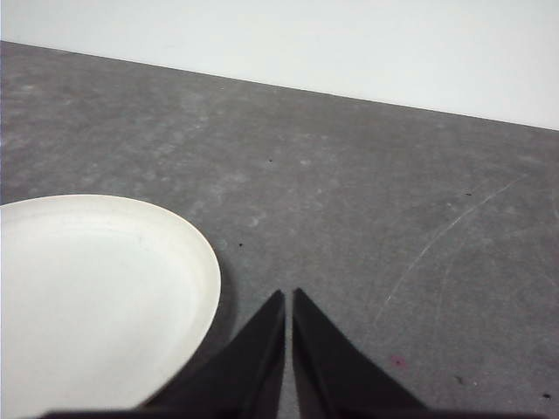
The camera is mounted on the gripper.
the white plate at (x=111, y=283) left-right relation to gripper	Left.
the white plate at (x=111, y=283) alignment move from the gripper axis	4.8 inches to the left / 2.9 inches down.
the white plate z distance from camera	10.7 inches.
